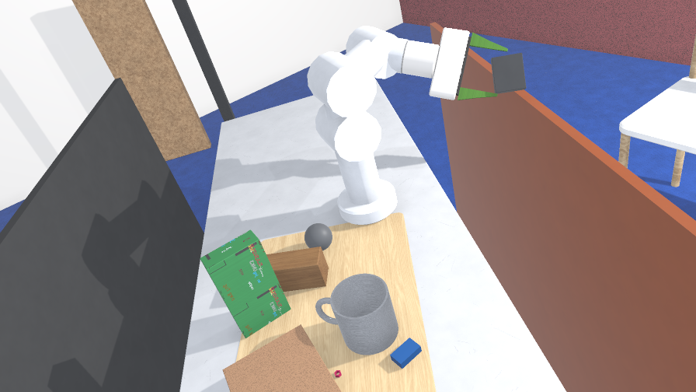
What's the length of the vector from the surface at (106, 334) to the block at (300, 268), in cm? A rough figure will do. Digits only. 51
What distance separates the block at (300, 268) from the camera, in cm? A rough figure will do. Digits only. 87
For my depth test, please say which of the box at (508, 73) and the mug at (361, 302) is the farther object. box
i need the depth for the ball at (318, 236)
Use cm. A rough figure will do. Digits only. 94
What's the camera depth reading for the surface at (352, 201), in cm? A rough figure will do. Digits only. 102
